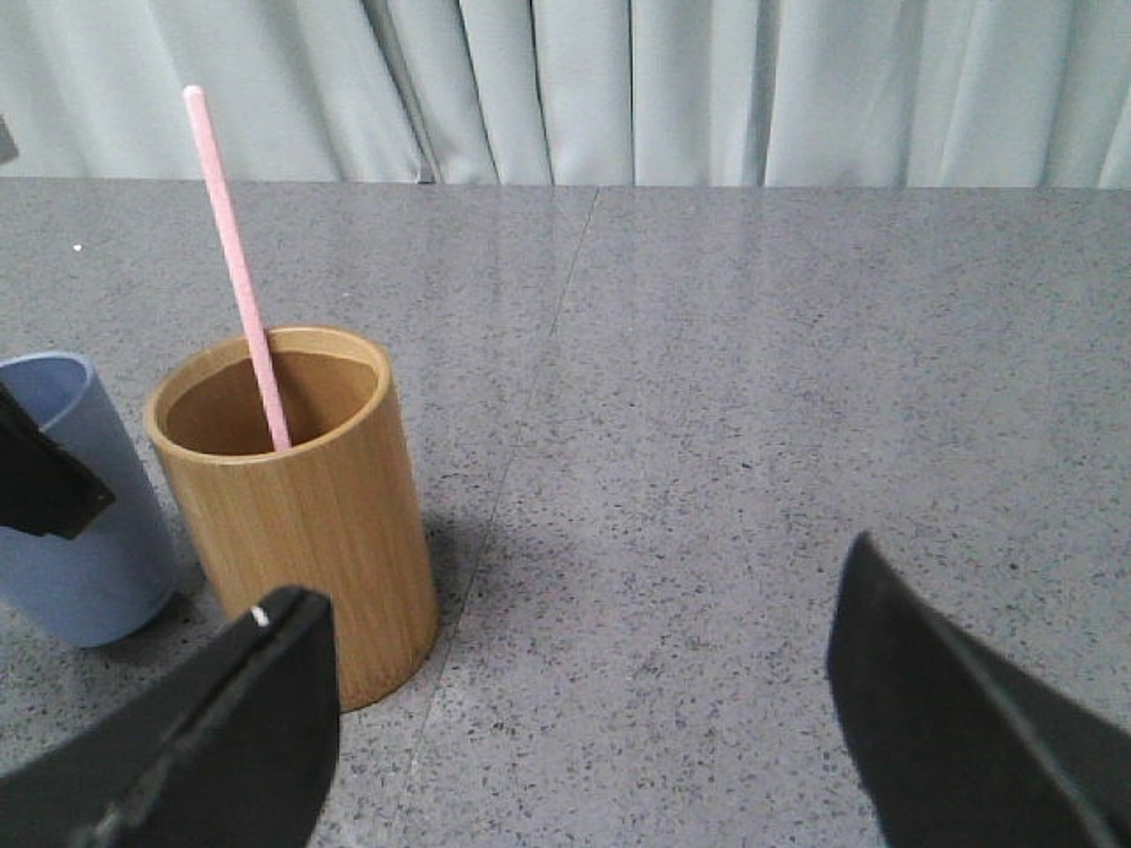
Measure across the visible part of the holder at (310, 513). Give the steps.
Physical span ≈ 7.7 cm
Opposite edges: (194, 545), (415, 496)
Apparent span = √((415 − 194)² + (545 − 496)²) = 226 px
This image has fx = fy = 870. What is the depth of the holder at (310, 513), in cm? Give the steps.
Distance = focal length × physical span / apparent span = 870 × 7.7 / 226 = 29.6 cm
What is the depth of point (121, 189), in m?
0.80
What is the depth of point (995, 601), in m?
0.37
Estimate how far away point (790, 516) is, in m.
0.42
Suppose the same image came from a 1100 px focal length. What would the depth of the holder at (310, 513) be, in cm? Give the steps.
Distance = focal length × physical span / apparent span = 1100 × 7.7 / 226 = 37.5 cm
